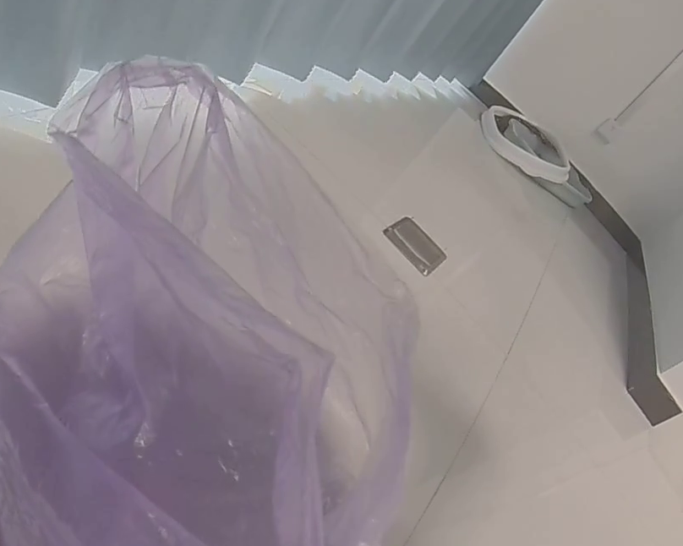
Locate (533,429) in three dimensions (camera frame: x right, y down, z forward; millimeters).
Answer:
(334, 259, 696)

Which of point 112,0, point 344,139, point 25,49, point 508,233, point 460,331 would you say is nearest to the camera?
point 25,49

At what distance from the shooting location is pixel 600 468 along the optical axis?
0.739 metres

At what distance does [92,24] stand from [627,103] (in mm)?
1919

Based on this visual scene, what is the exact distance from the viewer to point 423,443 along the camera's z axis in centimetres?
55.3

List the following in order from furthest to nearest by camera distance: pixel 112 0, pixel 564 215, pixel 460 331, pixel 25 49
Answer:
pixel 564 215
pixel 460 331
pixel 112 0
pixel 25 49

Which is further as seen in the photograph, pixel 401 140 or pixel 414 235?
pixel 401 140

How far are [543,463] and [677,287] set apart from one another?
3.108ft

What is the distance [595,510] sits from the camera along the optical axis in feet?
2.169

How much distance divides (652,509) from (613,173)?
4.743ft

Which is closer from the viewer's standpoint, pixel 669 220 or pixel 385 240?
pixel 385 240

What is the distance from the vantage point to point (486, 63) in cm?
180.4

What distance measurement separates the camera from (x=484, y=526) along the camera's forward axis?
51.8 cm

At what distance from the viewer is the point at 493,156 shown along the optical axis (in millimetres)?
1493

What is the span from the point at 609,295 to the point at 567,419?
28.57 inches

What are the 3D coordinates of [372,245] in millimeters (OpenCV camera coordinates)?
(53, -48, 764)

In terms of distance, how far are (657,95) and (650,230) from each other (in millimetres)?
571

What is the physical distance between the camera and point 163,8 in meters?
0.599

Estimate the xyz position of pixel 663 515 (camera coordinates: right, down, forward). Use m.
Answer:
(0.745, 0.515, 0.780)

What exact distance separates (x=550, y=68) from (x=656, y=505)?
1678mm

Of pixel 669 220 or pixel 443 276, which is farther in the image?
pixel 669 220

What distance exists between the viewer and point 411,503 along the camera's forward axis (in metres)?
0.483

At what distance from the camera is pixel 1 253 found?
40.5 cm
